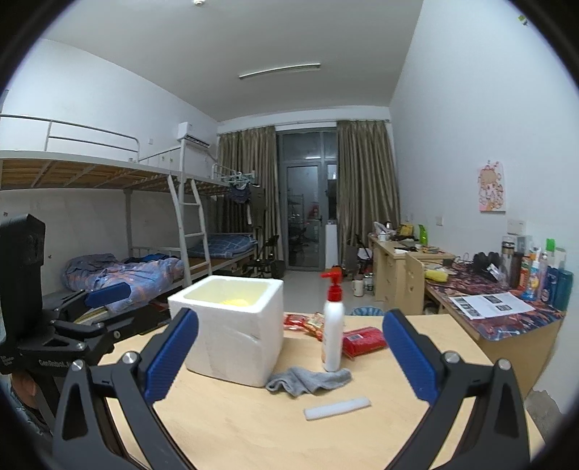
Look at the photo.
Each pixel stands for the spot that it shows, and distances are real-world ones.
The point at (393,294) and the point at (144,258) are two hundred thirty centimetres apart.
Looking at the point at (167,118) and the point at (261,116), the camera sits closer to the point at (167,118).
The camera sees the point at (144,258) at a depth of one hundred eighty-eight centimetres.
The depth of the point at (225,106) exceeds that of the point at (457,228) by one hundred eighty-one centimetres.
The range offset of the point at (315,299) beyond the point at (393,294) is one hundred three centimetres.
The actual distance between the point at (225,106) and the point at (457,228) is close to three hundred seventy-seven centimetres.
